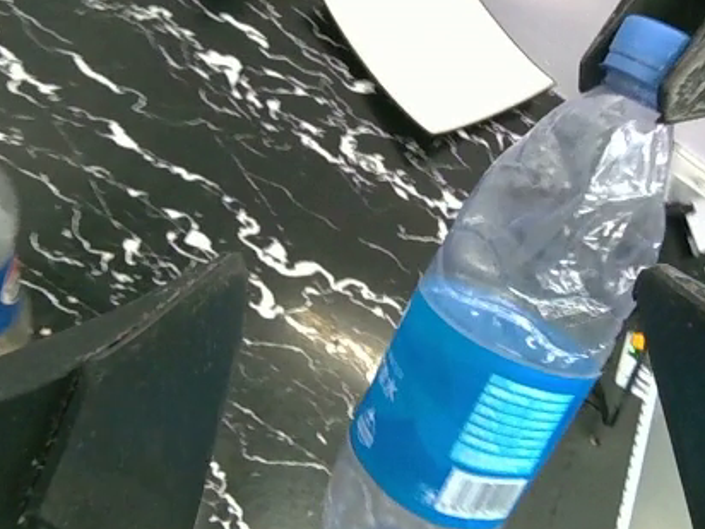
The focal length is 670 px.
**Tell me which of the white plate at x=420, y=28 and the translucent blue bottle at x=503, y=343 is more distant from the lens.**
Looks like the white plate.

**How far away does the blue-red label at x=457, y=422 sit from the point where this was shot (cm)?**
I'd estimate 20.5 centimetres.

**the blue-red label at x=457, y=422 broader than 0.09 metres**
No

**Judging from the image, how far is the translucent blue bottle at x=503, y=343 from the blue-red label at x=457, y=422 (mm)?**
Just about 29 millimetres.

